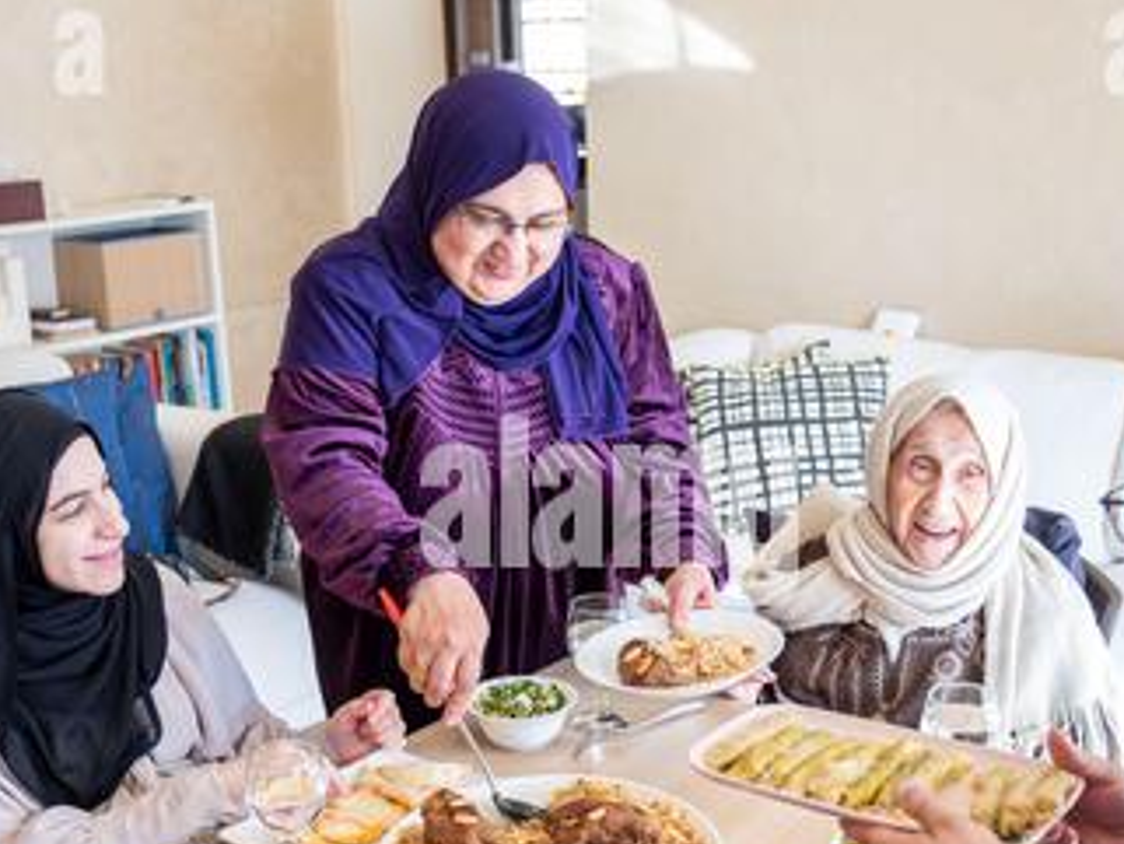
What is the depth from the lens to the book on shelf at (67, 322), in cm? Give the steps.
Opposite edges: (31, 325), (96, 322)
Physical size parallel to the image plane ~ 19.9 cm
Size in the image = sqrt((96 - 31)**2 + (325 - 322)**2) = 65 px
Focal length ~ 1480 px
Depth = focal length * physical size / size in the image = 1480 * 19.9 / 65 = 453.1 cm
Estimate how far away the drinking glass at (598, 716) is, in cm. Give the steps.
Opposite edges: (597, 591), (595, 765)
Physical size parallel to the image plane ~ 22.9 cm
Size in the image = sqrt((597 - 595)**2 + (765 - 591)**2) = 174 px
Depth = focal length * physical size / size in the image = 1480 * 22.9 / 174 = 194.8 cm
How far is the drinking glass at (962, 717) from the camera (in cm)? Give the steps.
Opposite edges: (920, 721), (1000, 721)
Physical size parallel to the image plane ~ 8.9 cm
Size in the image = 1000 - 920 = 80 px
Depth = focal length * physical size / size in the image = 1480 * 8.9 / 80 = 164.7 cm
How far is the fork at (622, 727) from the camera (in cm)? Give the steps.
Opposite edges: (574, 754), (704, 699)
Physical size parallel to the image plane ~ 17.6 cm
Size in the image = sqrt((704 - 574)**2 + (754 - 699)**2) = 141 px
Depth = focal length * physical size / size in the image = 1480 * 17.6 / 141 = 184.7 cm
